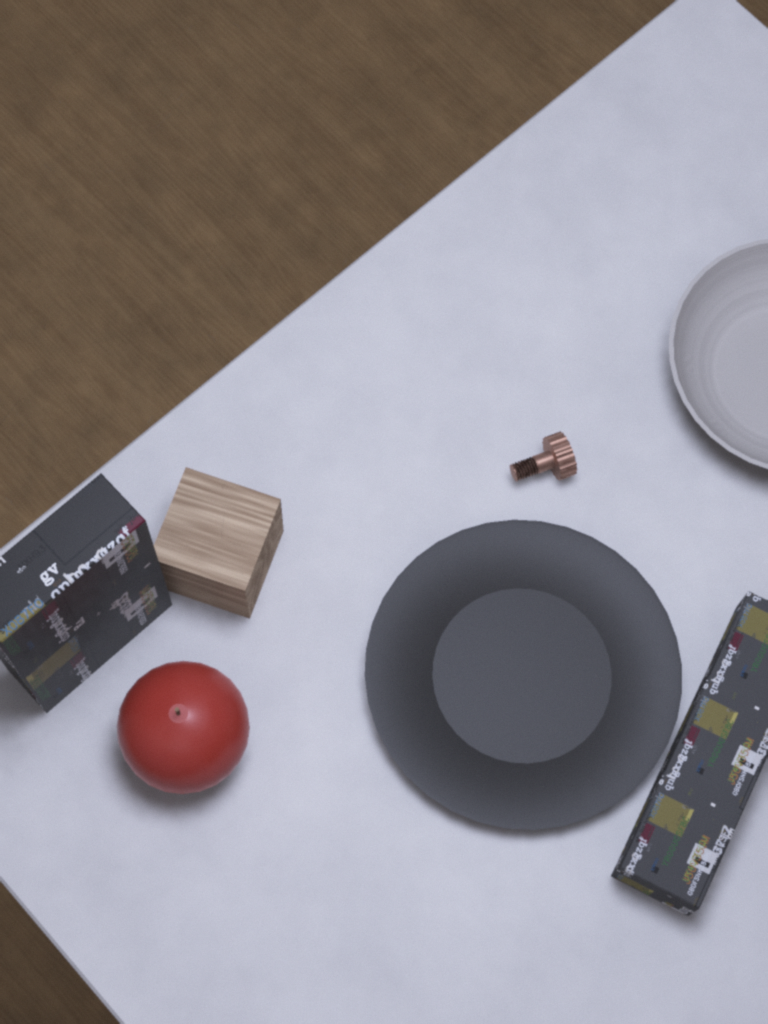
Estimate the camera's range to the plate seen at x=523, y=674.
about 1.096 metres

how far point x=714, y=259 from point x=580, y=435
about 0.141 metres

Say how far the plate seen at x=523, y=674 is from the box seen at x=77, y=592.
about 0.287 metres

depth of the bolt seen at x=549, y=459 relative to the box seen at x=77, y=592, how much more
about 0.163 metres

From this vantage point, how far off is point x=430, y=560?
about 1.108 metres

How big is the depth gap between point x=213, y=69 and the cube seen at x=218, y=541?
about 1.078 metres

